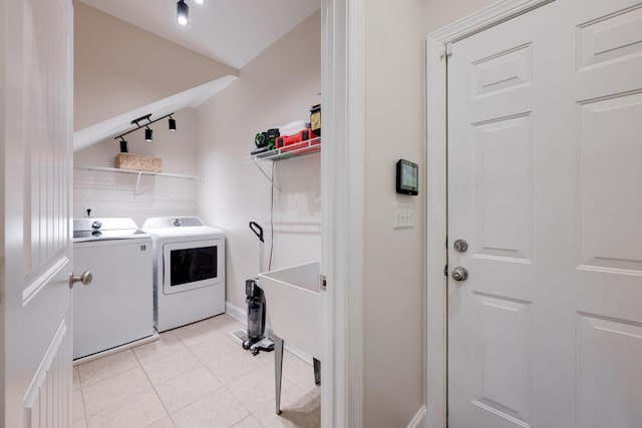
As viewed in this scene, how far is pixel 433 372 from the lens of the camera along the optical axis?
140 cm

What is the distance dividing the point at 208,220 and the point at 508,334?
11.4ft

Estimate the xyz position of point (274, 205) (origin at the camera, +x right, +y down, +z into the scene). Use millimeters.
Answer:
(-460, -79, 2527)

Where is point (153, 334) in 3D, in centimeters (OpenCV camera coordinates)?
(-166, 119, 254)

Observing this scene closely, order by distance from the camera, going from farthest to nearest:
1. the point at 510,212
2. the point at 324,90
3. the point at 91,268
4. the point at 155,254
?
the point at 155,254 → the point at 91,268 → the point at 510,212 → the point at 324,90

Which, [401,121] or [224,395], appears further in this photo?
[224,395]

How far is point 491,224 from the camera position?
125 centimetres

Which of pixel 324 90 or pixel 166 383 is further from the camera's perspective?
pixel 166 383

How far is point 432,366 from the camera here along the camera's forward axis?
140 cm

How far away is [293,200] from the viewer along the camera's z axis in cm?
233

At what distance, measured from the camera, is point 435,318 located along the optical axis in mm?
1395

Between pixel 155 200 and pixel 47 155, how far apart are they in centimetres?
324

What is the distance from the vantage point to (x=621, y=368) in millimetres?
985

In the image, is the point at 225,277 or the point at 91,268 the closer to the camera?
the point at 91,268

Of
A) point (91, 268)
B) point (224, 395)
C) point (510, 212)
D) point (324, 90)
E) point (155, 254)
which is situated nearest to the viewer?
point (324, 90)

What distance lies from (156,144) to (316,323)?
11.5 ft

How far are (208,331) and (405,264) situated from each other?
2360mm

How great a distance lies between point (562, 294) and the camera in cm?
109

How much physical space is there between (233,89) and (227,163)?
88cm

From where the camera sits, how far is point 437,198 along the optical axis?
1382 mm

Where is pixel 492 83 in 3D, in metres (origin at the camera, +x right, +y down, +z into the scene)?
(0.83, -0.63, 1.24)

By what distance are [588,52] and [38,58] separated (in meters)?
1.80

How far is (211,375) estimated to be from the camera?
6.48ft
